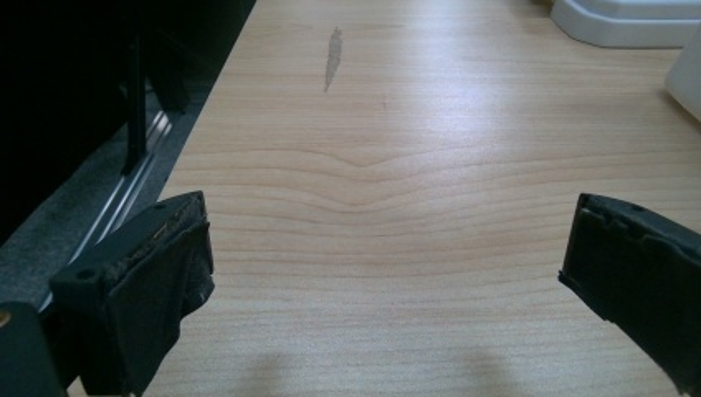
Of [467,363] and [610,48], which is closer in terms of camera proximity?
[467,363]

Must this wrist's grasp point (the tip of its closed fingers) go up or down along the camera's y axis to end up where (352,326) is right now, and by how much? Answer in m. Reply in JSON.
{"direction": "down", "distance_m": 0.043}

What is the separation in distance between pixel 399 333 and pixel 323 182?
0.293 ft

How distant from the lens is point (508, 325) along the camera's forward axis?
0.142 m

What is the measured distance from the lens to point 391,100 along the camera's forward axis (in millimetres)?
252

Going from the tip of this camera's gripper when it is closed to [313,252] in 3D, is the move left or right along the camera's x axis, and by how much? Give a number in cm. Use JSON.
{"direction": "left", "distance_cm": 2.7}

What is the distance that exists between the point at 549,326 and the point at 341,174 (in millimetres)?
121

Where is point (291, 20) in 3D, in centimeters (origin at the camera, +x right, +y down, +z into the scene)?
(-5.7, -17.2, 34.5)

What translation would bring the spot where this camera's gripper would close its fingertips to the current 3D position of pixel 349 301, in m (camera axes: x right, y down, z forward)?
(-0.010, 0.035, 0.035)

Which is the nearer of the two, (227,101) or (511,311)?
(511,311)

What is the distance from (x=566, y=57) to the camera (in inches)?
11.81

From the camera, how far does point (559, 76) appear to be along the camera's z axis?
27.7cm

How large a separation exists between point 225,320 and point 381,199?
0.305ft

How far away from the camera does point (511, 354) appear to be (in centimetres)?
13.4

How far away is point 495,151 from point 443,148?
0.030m

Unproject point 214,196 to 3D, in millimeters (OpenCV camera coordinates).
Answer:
(-72, -1, 188)

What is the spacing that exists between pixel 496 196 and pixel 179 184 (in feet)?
0.558

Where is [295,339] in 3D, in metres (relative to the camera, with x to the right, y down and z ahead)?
(-0.021, 0.054, 0.137)

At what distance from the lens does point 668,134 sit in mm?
228

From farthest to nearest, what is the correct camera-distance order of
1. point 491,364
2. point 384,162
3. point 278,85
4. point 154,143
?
point 154,143
point 278,85
point 384,162
point 491,364

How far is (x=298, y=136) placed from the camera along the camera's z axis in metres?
0.222

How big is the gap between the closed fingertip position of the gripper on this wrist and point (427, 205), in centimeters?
7.7

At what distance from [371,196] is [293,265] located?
0.056 m

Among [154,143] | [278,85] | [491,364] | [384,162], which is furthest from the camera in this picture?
[154,143]

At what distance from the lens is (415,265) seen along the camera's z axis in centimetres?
16.1

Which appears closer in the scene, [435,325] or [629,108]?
[435,325]

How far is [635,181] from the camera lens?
199 mm
